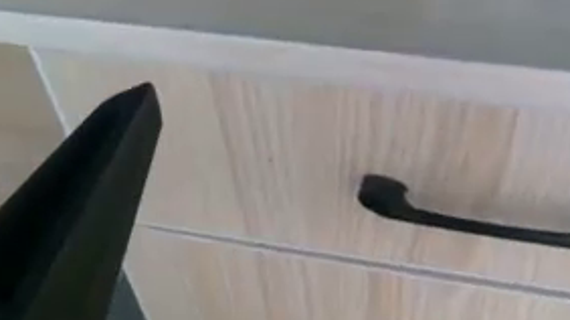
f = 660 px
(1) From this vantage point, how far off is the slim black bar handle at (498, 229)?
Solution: ~27.5 cm
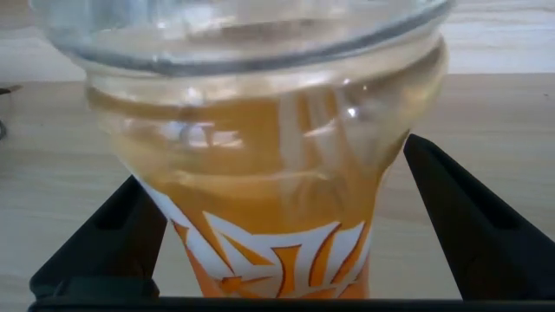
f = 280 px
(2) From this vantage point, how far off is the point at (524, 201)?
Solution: ~20.8 cm
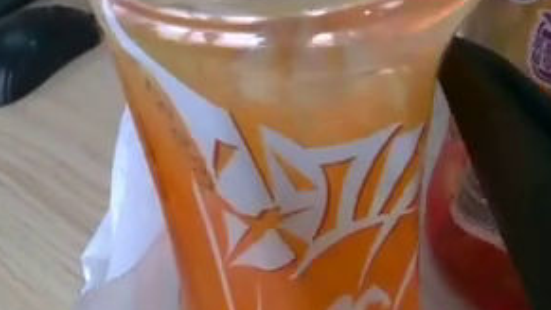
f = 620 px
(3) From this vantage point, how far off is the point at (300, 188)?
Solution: ~10.1 cm
